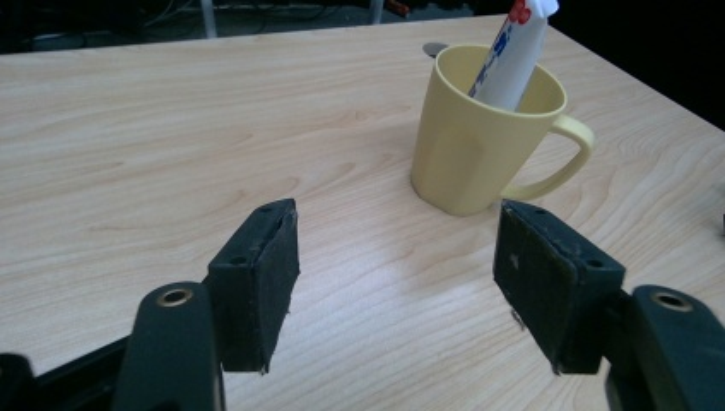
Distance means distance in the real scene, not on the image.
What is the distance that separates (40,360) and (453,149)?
0.843ft

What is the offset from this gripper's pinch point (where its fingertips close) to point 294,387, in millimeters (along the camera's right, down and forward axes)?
(-45, 88, 81)

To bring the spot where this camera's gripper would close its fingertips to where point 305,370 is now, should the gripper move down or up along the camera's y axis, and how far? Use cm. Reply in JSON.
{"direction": "down", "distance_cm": 8.2}

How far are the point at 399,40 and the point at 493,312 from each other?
1.223 feet

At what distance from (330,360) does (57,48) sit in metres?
1.860

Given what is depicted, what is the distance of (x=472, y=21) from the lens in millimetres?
558

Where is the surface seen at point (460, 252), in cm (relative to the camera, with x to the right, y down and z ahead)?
(7.1, 3.4, 27.0)

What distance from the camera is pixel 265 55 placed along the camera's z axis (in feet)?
1.334

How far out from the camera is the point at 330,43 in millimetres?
446

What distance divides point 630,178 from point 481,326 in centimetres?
24.4

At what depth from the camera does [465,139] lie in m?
0.233

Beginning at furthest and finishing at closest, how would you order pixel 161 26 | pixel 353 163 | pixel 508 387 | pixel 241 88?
pixel 161 26 → pixel 241 88 → pixel 353 163 → pixel 508 387

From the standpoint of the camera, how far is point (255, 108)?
0.343 m

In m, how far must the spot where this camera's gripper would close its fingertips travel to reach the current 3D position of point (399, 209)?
0.175

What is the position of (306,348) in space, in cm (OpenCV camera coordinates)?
(-3.2, 8.0, 20.9)

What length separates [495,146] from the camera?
0.230 m

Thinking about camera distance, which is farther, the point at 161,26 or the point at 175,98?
the point at 161,26

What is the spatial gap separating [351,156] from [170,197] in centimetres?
14.4

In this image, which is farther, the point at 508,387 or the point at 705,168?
the point at 705,168

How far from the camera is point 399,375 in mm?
207

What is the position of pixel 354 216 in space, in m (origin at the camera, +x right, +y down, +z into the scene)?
(-0.006, 0.008, 0.276)

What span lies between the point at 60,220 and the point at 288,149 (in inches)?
6.40

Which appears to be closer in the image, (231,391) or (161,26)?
(231,391)

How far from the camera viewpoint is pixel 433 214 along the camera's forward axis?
290 mm

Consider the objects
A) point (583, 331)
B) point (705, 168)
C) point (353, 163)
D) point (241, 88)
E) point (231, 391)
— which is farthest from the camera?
point (705, 168)

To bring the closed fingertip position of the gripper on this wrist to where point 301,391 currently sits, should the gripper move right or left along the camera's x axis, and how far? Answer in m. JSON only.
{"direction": "left", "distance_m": 0.042}

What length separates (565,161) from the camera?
36.2 centimetres
